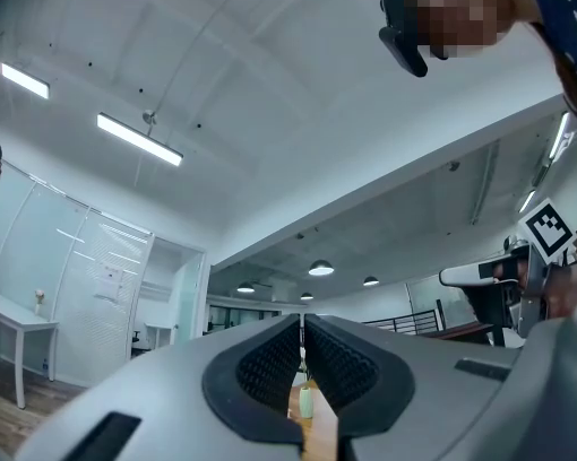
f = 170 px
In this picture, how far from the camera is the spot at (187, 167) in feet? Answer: Somewhere near 9.5 feet.
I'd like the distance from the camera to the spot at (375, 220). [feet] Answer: It's 13.6 feet away.
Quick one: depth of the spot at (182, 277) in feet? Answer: 10.4 feet, roughly.
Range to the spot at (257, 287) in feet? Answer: 18.9 feet or so.
